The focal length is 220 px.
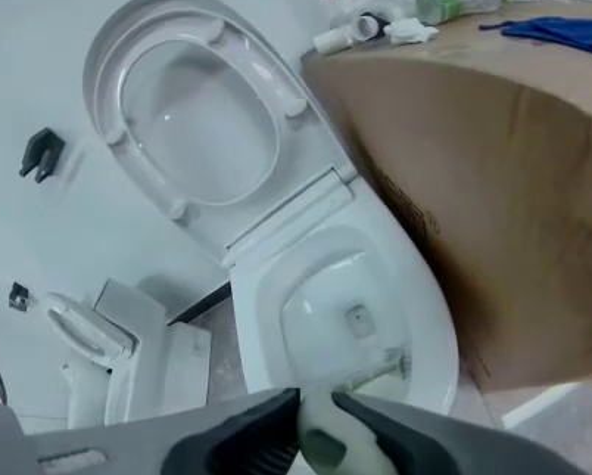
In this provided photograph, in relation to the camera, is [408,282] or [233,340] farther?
[233,340]

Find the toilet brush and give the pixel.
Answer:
(346,455)

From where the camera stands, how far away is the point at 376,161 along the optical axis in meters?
0.41

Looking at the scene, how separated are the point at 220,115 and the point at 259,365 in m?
0.49

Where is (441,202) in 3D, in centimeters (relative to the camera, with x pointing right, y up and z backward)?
(16.2, 4.4, -22.7)

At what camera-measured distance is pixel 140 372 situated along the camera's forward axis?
70.6cm

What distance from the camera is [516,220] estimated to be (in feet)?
0.39

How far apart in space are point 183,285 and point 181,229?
32.07 inches

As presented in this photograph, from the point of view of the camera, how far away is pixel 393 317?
17.82 inches

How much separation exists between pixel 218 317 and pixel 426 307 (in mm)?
1226

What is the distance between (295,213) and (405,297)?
0.944 ft

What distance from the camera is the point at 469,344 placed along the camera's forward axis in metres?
0.32

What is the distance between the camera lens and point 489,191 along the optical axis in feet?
0.45

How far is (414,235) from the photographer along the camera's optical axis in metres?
0.38

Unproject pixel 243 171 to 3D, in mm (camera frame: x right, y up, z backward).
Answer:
(-115, 146, -495)

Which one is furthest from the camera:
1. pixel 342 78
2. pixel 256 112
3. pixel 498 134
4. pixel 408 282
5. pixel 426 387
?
pixel 256 112

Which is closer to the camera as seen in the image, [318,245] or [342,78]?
[342,78]

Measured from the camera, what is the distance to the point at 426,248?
1.131 ft
